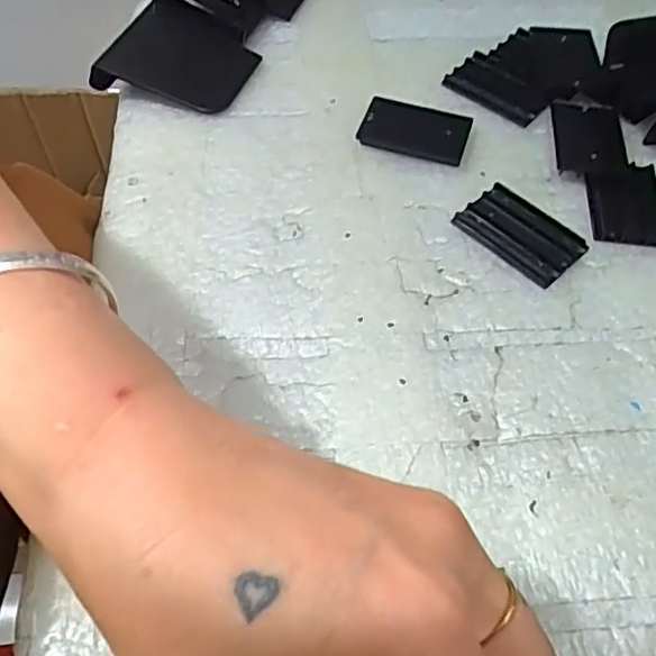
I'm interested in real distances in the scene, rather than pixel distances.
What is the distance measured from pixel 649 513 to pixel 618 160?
0.186m

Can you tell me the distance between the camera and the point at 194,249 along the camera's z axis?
30.7cm

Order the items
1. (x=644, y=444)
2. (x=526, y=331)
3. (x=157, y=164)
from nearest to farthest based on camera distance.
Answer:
(x=644, y=444) → (x=526, y=331) → (x=157, y=164)

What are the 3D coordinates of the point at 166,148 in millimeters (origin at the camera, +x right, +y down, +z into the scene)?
(-83, -92, 343)

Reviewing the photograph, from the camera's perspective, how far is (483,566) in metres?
0.149

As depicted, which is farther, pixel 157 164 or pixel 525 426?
pixel 157 164

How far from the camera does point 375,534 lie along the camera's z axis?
0.134 metres

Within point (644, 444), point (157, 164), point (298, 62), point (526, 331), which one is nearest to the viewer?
point (644, 444)

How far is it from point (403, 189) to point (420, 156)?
23 millimetres

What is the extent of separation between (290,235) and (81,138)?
0.775 meters

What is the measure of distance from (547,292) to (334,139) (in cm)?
13.6

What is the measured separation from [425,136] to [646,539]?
0.708 feet

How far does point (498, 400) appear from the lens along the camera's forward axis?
10.62 inches

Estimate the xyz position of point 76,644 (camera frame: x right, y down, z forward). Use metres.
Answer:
(-0.081, 0.102, 0.215)

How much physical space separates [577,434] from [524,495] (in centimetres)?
3.5

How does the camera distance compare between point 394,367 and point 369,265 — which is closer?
point 394,367

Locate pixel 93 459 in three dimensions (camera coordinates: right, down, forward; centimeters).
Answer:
(-4.8, 2.7, 13.6)

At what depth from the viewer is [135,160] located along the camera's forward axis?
34.1cm

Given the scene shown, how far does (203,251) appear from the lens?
0.306 metres

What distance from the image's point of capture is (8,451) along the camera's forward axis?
137 mm

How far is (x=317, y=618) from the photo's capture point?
12.3cm

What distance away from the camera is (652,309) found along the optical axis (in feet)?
0.975

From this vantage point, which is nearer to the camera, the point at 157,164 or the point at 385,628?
the point at 385,628
